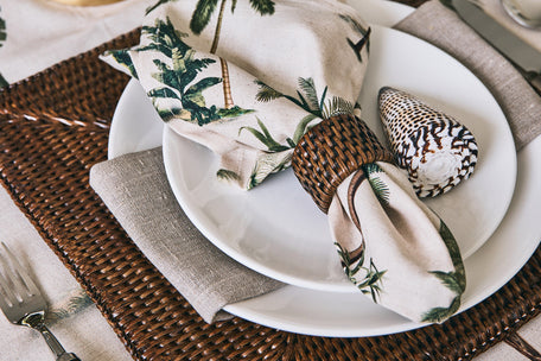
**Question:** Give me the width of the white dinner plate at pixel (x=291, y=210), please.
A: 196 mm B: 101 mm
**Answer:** A: 196 mm

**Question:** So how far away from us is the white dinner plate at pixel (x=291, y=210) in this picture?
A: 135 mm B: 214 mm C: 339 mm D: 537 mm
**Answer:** D: 537 mm

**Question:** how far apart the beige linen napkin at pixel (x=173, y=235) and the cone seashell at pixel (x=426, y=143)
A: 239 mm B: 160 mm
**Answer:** B: 160 mm

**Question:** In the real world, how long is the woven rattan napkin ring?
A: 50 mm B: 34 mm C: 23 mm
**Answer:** A: 50 mm

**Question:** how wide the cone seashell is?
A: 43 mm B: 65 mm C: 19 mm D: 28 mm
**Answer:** A: 43 mm

